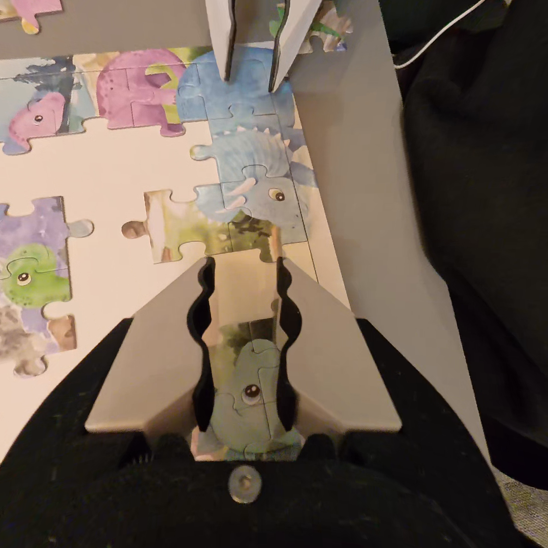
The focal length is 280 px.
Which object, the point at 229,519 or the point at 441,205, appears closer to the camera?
the point at 229,519

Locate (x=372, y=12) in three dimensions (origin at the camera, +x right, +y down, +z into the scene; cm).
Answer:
(7.4, -20.1, 24.2)

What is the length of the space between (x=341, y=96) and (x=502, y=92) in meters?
0.09

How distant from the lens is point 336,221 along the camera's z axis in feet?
0.62

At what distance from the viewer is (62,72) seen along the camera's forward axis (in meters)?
0.18

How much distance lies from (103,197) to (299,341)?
0.500 ft

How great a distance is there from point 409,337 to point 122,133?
0.721 ft

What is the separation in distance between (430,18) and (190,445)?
0.45 m

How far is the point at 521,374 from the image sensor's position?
0.16 m

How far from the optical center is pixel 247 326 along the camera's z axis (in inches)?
6.37

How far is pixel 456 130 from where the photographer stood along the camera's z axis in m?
0.19

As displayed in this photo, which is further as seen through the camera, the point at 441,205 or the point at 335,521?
the point at 441,205

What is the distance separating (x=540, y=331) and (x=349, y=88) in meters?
0.19

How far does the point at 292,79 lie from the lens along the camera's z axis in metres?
0.21

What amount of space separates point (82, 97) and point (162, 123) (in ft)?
0.18

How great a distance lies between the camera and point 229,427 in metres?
0.15

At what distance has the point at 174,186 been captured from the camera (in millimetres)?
176

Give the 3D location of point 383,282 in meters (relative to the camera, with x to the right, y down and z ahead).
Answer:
(0.067, 0.007, 0.185)

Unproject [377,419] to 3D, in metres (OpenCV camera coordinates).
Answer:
(0.023, 0.034, 0.065)

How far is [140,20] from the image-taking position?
204 millimetres
